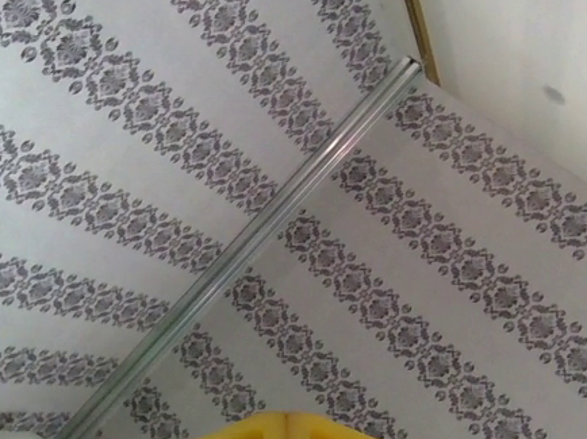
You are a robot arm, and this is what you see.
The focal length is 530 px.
As for pixel [459, 43] and pixel [169, 337], the farther away is pixel [459, 43].
Pixel [476, 296] sits 75.5 cm from the camera.
Subtracting the depth of pixel [114, 29] from that of pixel [317, 373] gives 28.6 cm.
Pixel [130, 324] appears at a camera distance of 85.8 cm.
The direct distance between pixel [459, 43] and pixel [114, 29] works out to 310.4 cm.
